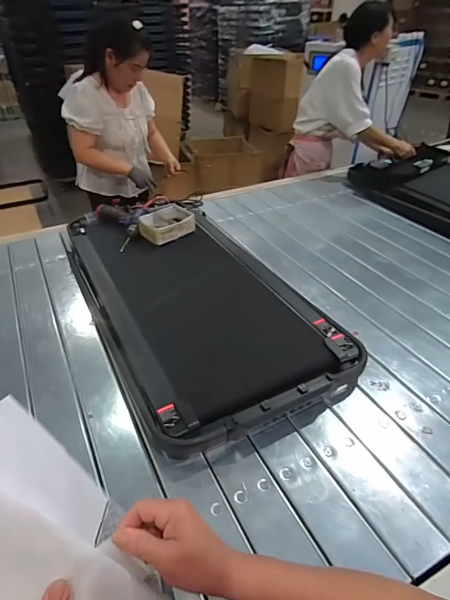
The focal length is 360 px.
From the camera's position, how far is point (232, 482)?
67.4cm

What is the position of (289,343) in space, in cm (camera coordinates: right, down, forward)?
(17.8, 12.5, 102.3)

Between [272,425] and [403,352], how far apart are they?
0.455 metres

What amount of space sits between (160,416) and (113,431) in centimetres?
14.2

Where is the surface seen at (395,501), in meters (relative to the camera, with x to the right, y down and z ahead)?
(0.310, 0.370, 0.658)

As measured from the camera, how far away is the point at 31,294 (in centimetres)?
118.2

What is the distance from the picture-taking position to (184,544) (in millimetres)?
292

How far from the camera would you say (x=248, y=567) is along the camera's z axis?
0.294 m

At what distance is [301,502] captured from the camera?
649 millimetres

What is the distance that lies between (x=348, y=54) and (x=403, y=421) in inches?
72.41

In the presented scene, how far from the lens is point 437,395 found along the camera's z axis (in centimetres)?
87.8

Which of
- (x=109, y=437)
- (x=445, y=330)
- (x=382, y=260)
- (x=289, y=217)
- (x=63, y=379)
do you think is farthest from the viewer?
(x=289, y=217)

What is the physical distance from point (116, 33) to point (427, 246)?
1.584 m

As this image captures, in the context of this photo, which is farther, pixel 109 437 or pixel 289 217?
pixel 289 217

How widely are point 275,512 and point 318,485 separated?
0.100 meters

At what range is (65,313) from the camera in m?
1.098

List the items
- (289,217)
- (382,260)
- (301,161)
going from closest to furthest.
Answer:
1. (382,260)
2. (289,217)
3. (301,161)

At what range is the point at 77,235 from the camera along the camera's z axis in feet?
4.489

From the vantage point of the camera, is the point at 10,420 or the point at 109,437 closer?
the point at 10,420

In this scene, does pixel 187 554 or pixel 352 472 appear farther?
pixel 352 472

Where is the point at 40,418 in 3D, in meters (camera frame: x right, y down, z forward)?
(-0.422, 0.270, 0.785)

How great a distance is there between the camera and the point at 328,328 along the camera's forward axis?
94.0 cm

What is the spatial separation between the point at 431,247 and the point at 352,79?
3.074ft
